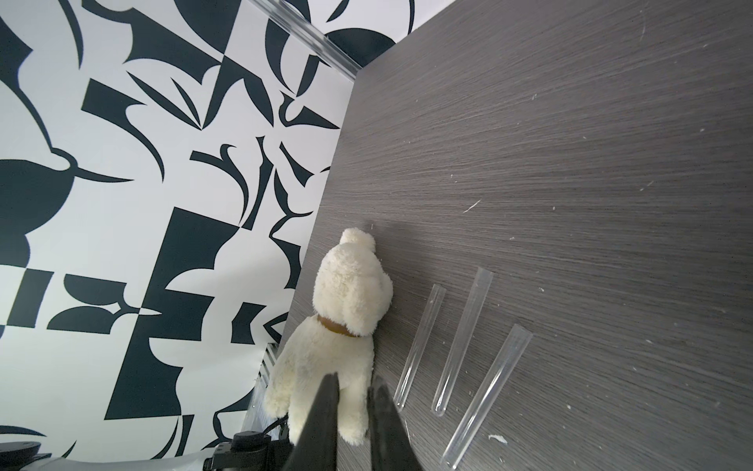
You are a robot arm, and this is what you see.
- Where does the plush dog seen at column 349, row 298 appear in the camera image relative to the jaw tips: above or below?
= Above.
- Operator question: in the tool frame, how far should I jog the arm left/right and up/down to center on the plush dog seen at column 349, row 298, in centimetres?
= 1.9 to the left, 10.9 down
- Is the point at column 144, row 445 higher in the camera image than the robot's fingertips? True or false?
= False.
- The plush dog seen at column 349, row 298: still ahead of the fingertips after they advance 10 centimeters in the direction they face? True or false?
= True.
